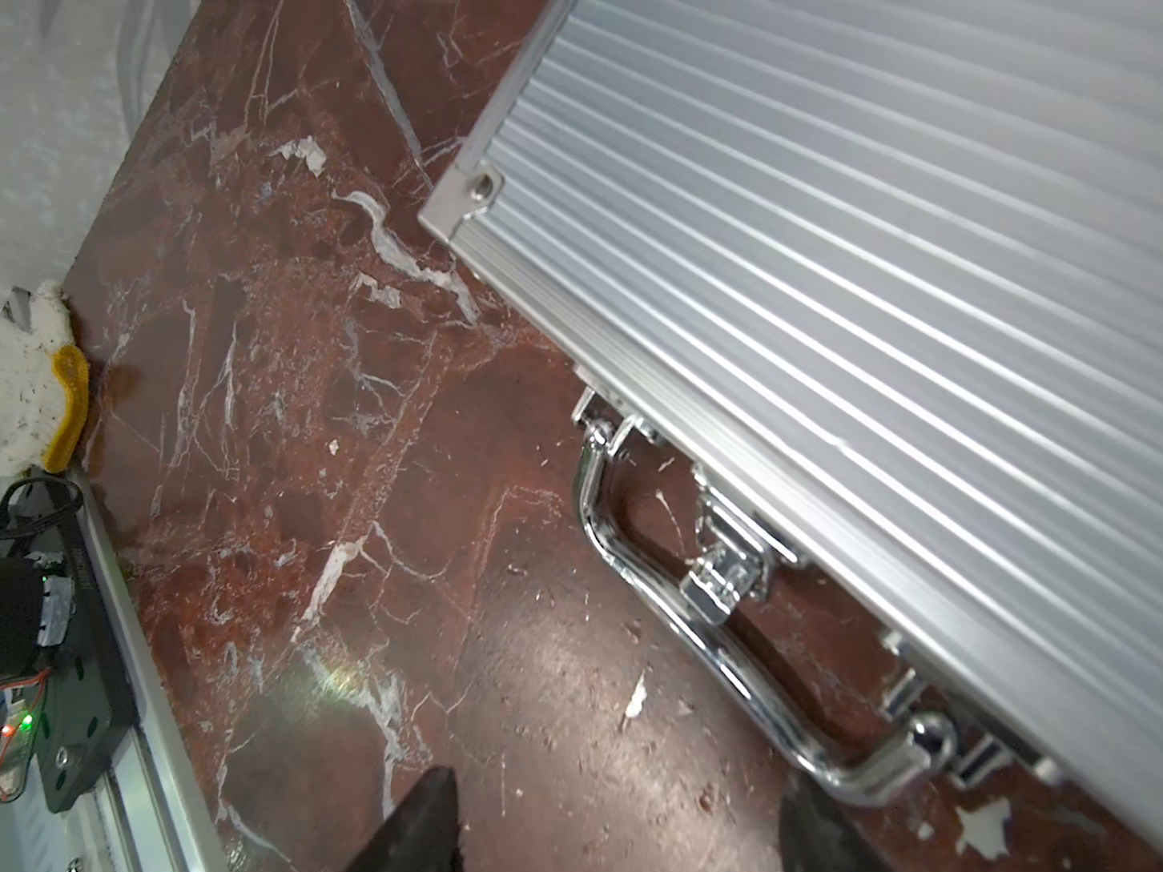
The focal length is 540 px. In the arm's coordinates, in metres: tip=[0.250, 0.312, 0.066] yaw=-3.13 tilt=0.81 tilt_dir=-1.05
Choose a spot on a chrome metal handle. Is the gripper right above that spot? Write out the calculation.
Chrome metal handle: at (865, 782)
Going straight down, the gripper lands at: (710, 732)
Offset right in the picture ~ 0.038 m
Offset up in the picture ~ -0.004 m
Picture right, in the arm's axes = (cos(yaw), sin(yaw)) = (cos(-3.13), sin(-3.13)) = (-1.000, -0.012)
Picture up, in the arm's axes = (-sin(yaw), cos(yaw)) = (0.012, -1.000)
Move = offset right * picture right + offset up * picture up = 0.038 * (-1.000, -0.012) + (-0.004) * (0.012, -1.000) = (-0.038, 0.004) m
Goal = tip + move = (0.250, 0.312) + (-0.038, 0.004) = (0.212, 0.316) m
Distance to move = sqrt((-0.038)**2 + 0.004**2) = 0.038 m
Lined up (within 0.02 m)? 0.038 >= 0.02, so no
